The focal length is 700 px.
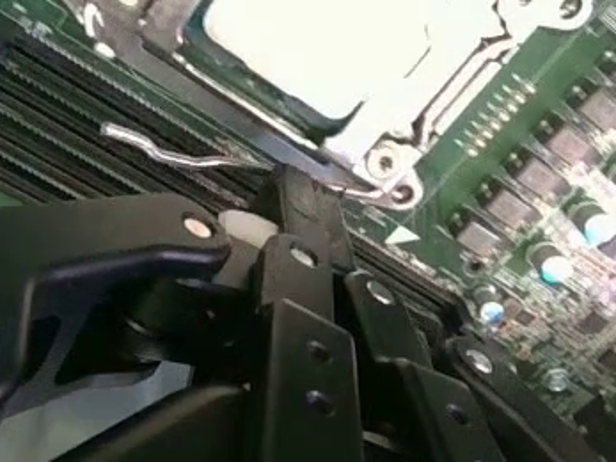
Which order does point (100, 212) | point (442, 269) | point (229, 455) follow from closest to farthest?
point (229, 455)
point (100, 212)
point (442, 269)

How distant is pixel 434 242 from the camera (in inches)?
7.57

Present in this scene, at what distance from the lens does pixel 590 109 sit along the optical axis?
0.170m

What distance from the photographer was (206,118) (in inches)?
6.60

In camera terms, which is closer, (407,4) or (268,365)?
(268,365)

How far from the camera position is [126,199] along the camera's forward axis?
0.108 m

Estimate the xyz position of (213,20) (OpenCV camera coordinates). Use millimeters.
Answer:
(-20, -44, 147)

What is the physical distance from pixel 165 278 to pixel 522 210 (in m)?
0.109

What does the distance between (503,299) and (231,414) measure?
0.137 meters

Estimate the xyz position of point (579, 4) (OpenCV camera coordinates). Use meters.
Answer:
(0.061, -0.051, 0.164)

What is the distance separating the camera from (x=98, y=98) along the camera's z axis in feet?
0.518

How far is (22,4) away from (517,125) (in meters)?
0.119

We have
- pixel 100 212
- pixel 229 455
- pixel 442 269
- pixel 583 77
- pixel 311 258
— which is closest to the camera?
pixel 229 455

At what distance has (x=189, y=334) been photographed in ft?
0.360

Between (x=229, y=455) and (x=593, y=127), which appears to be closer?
(x=229, y=455)

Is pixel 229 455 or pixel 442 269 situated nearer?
pixel 229 455

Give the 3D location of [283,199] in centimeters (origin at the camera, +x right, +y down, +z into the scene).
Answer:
(-0.5, -0.6, 14.2)

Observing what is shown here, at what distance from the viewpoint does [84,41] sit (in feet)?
0.505

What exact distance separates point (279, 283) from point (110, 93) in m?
0.074

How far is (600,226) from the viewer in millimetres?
185

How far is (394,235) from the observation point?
19.0 centimetres

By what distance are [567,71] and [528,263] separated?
54 millimetres

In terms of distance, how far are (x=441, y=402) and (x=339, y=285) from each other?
0.036 metres
